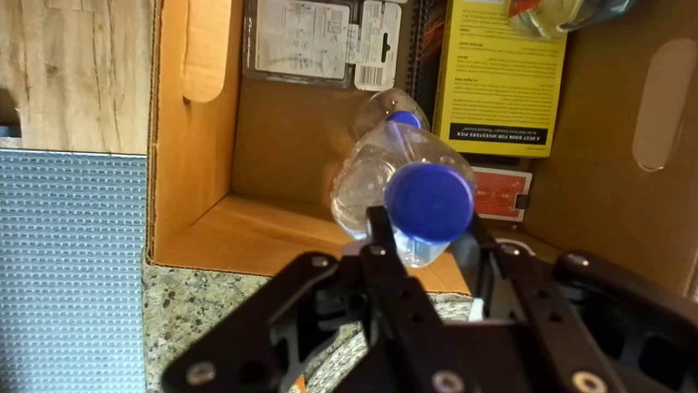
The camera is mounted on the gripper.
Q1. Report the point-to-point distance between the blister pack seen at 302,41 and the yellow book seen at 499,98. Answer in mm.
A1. 240 millimeters

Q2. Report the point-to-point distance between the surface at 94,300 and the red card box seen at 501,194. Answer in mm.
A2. 1455 millimeters

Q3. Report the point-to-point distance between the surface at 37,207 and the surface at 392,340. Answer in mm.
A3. 1618 millimeters

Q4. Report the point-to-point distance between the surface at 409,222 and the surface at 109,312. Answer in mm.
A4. 1589 millimeters

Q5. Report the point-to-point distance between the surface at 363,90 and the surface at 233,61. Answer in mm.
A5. 153 millimeters

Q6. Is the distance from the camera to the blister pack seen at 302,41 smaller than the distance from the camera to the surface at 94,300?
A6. Yes

